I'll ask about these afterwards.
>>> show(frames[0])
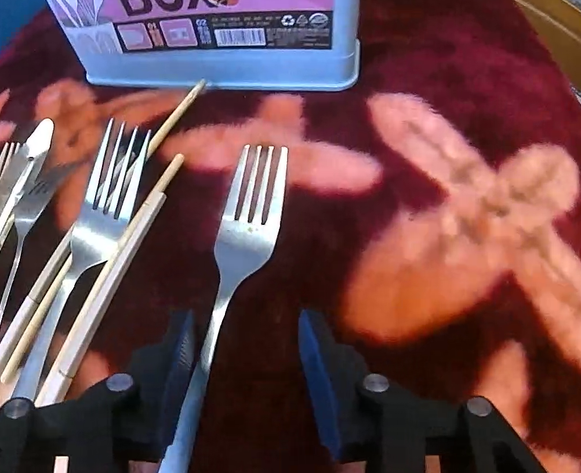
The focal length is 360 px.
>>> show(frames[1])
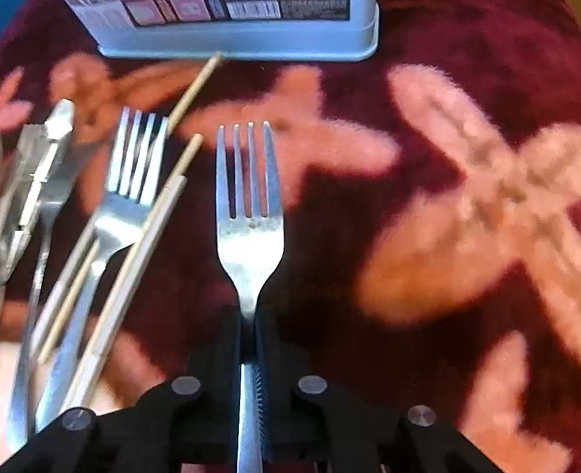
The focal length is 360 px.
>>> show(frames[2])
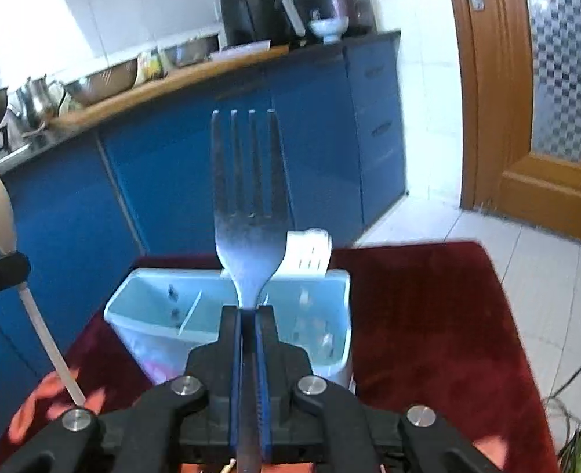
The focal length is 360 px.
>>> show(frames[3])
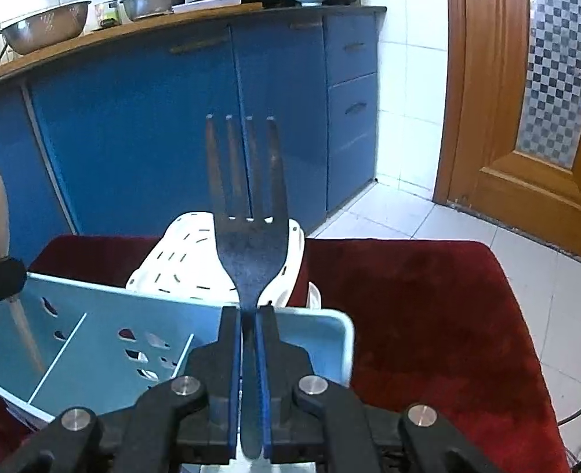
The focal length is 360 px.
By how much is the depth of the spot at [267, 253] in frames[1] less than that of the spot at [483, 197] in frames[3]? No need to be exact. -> 1177 millimeters.
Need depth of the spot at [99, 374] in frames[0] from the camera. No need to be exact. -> Roughly 116 millimeters.
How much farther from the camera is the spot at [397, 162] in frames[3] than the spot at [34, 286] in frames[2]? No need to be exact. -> 931 millimeters.
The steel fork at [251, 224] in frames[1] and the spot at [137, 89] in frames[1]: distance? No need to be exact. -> Roughly 120 millimeters.
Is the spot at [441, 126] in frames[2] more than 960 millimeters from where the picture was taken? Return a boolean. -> True
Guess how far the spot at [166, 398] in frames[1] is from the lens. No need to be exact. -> Roughly 72 millimeters.
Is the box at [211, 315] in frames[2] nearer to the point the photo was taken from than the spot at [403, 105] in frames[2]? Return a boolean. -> True
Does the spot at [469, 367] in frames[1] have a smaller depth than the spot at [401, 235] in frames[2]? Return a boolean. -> True
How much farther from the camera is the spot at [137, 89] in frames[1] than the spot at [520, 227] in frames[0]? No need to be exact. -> 37 millimeters.
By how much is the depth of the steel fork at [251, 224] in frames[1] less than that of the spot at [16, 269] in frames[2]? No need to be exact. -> 28 millimeters.
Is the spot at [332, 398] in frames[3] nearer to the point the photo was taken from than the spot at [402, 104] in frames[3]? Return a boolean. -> True
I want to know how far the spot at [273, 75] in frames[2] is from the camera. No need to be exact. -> Roughly 898 millimeters.
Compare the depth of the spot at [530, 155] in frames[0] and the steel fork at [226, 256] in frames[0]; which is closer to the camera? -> The steel fork at [226, 256] in frames[0].
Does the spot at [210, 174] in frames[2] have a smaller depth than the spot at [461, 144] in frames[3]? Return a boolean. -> True
